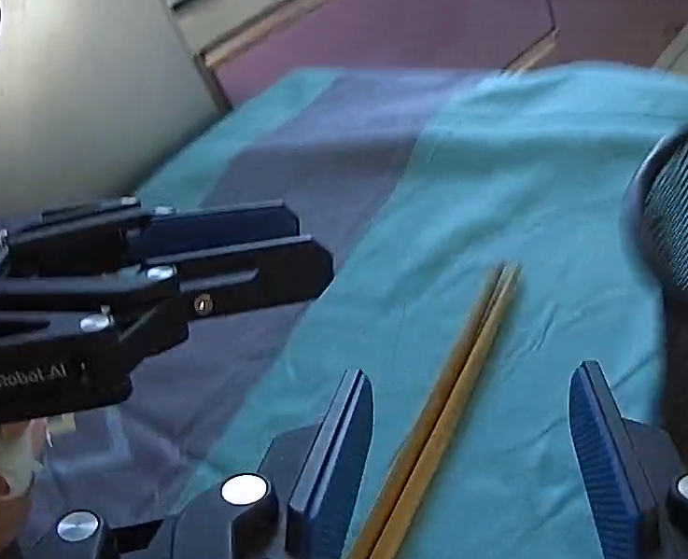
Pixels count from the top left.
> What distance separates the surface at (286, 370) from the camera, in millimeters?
262
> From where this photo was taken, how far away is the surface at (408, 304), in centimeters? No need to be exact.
26
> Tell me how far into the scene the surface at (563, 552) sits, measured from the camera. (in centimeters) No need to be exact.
15
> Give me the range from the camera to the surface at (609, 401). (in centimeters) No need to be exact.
10
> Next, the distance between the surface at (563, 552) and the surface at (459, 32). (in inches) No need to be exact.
37
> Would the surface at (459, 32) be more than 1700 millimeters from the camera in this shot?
No.
